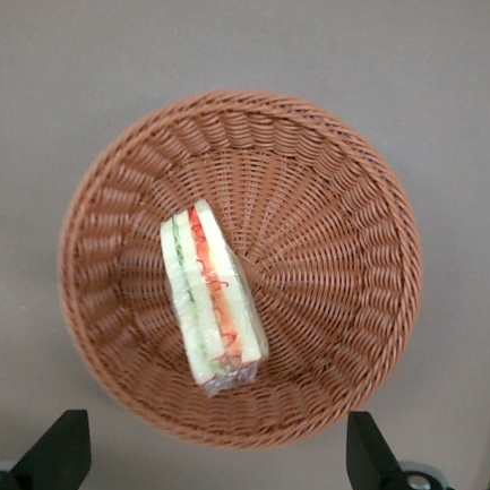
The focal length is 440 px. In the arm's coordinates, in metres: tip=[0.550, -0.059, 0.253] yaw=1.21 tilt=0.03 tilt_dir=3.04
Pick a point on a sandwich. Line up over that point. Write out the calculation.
Sandwich: pixel (213, 298)
Going straight down, the gripper lands at: (237, 327)
Error right in the image ≈ -0.017 m
Error up in the image ≈ 0.017 m
Image right, in the arm's axes = (cos(yaw), sin(yaw)) = (cos(1.21), sin(1.21)) = (0.353, 0.936)
Image up, in the arm's axes = (-sin(yaw), cos(yaw)) = (-0.936, 0.353)
Move = error right × image right + error up × image up = -0.017 × (0.353, 0.936) + 0.017 × (-0.936, 0.353) = (-0.022, -0.010) m
Target = tip + move = (0.550, -0.059) + (-0.022, -0.010) = (0.528, -0.069) m
Distance to move = √((-0.022)² + (-0.010)²) = 0.024 m
Lined up before moving (within 0.02 m)? 0.024 ≥ 0.02, so no
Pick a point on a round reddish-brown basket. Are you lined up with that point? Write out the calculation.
Round reddish-brown basket: pixel (341, 226)
Going straight down, the gripper lands at: (237, 327)
Error right in the image ≈ 0.089 m
Error up in the image ≈ 0.065 m
Image right, in the arm's axes = (cos(yaw), sin(yaw)) = (cos(1.21), sin(1.21)) = (0.353, 0.936)
Image up, in the arm's axes = (-sin(yaw), cos(yaw)) = (-0.936, 0.353)
Move = error right × image right + error up × image up = 0.089 × (0.353, 0.936) + 0.065 × (-0.936, 0.353) = (-0.029, 0.106) m
Target = tip + move = (0.550, -0.059) + (-0.029, 0.106) = (0.521, 0.047) m
Distance to move = √((-0.029)² + 0.106²) = 0.110 m
Lined up (within 0.02 m)? 0.110 ≥ 0.02, so no
